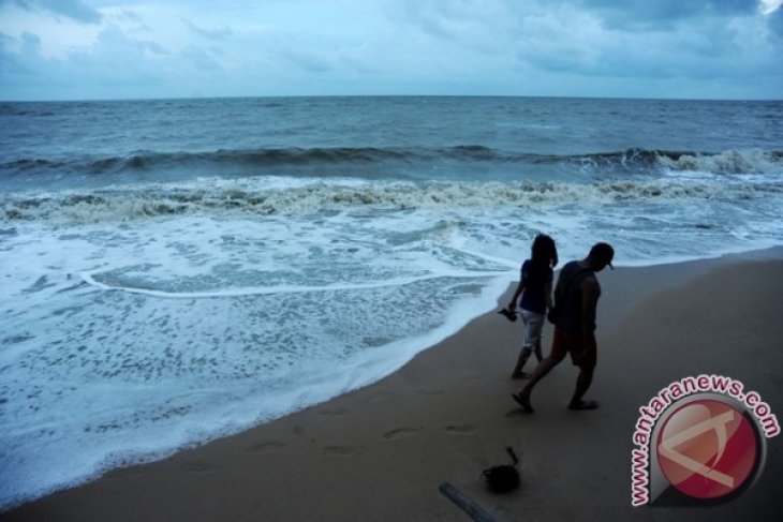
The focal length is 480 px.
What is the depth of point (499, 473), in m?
3.285
